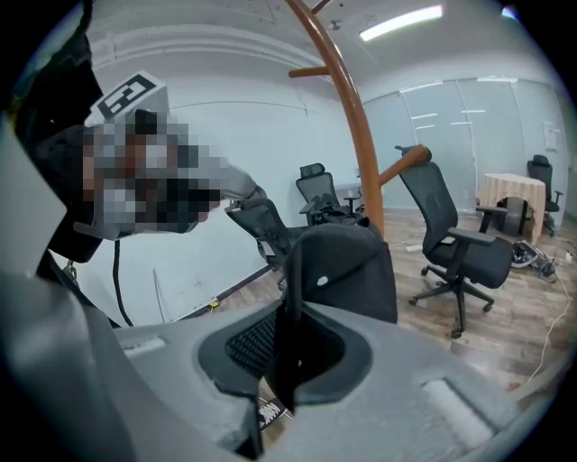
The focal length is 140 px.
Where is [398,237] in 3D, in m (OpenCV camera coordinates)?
(1.477, 0.069, 1.568)

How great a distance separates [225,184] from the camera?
0.112m

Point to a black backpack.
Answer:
(347, 268)

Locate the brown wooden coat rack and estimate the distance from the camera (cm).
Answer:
(353, 122), 16.1 cm

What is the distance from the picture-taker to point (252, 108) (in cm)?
132.6

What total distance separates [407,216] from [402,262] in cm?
151.4

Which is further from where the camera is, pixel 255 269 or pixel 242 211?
pixel 255 269

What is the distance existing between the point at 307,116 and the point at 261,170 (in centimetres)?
135.3

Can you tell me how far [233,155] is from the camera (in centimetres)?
131.7

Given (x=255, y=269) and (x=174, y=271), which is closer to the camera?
(x=174, y=271)

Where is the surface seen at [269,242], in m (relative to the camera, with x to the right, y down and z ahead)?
(-0.184, 0.083, 1.154)

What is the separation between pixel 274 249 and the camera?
1171 mm

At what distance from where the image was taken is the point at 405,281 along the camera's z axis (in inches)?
37.12

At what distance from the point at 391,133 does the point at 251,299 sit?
3.674 meters

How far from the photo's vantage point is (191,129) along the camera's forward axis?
3.281 ft

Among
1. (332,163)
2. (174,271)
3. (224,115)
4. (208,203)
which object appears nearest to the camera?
(208,203)

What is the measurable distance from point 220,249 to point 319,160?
1984 mm

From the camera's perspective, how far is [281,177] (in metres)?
1.705

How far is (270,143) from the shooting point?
1549 millimetres
